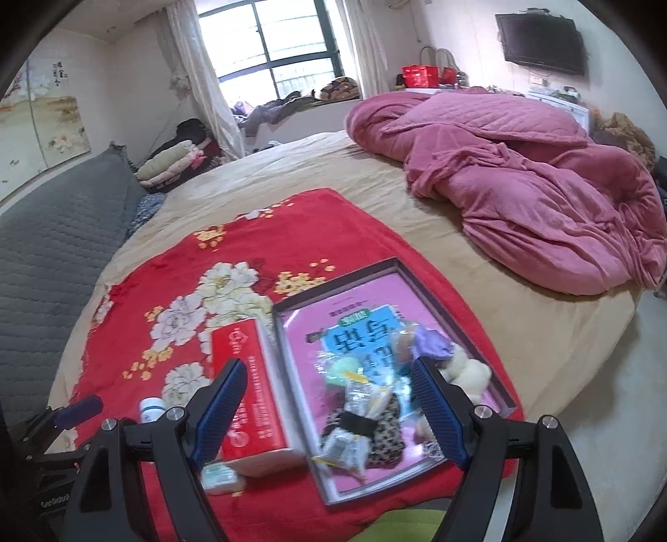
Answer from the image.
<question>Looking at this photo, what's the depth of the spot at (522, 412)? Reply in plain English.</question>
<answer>The spot at (522, 412) lies at roughly 0.224 m from the camera.</answer>
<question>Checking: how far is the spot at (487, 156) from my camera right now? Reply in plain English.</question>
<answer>The spot at (487, 156) is at a depth of 0.409 m.</answer>
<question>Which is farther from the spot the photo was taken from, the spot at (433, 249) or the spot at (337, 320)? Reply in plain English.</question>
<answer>Looking at the spot at (433, 249) and the spot at (337, 320), the one further back is the spot at (433, 249).</answer>
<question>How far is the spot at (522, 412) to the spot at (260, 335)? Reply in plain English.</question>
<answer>distance from the spot at (522, 412) to the spot at (260, 335) is roughly 0.347 m</answer>
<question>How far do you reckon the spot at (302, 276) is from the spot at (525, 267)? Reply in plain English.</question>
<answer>The actual distance between the spot at (302, 276) and the spot at (525, 267) is close to 0.412 m.</answer>
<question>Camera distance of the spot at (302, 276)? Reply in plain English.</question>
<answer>The camera sees the spot at (302, 276) at a depth of 0.489 m.</answer>
